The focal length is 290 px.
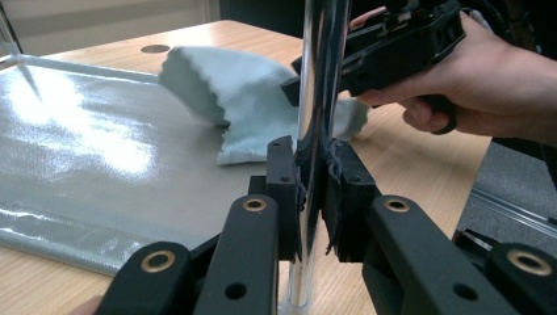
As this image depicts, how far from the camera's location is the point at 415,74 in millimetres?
200

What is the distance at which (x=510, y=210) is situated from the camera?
1149 millimetres

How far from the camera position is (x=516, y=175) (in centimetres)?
133.3

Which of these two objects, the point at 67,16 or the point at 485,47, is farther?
the point at 67,16

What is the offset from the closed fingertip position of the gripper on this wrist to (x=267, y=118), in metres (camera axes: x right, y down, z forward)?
(-0.020, -0.043, 0.149)

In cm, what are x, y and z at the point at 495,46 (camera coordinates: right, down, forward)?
(14.8, -7.5, 19.2)

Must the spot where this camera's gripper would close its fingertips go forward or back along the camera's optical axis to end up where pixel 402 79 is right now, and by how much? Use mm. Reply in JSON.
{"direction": "forward", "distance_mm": 92}

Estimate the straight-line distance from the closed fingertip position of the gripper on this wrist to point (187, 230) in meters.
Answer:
0.12

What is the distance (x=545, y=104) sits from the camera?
0.621ft

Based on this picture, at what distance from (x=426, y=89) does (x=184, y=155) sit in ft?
0.69

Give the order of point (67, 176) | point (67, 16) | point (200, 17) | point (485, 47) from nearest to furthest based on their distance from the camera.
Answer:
point (485, 47), point (67, 176), point (67, 16), point (200, 17)

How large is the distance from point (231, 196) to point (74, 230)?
0.11m

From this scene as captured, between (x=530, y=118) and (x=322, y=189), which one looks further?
(x=530, y=118)

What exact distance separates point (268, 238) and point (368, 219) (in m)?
0.03

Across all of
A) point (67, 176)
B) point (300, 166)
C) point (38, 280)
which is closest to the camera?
point (300, 166)

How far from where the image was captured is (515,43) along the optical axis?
0.21 meters

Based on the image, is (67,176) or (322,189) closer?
(322,189)

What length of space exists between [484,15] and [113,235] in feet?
1.02

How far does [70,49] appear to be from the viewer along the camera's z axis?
1.38 m

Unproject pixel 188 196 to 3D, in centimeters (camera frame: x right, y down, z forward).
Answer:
(-7.2, 3.1, 22.7)

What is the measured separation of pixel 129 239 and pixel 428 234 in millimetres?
191

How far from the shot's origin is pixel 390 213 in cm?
7.0

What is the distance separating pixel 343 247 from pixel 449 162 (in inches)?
9.70

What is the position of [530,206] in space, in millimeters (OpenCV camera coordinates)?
(1041, 203, 1169)

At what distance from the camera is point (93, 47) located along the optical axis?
49.7 cm

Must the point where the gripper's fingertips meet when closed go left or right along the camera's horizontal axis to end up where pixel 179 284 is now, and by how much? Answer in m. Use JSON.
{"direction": "left", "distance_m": 0.028}

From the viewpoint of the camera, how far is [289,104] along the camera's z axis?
263mm
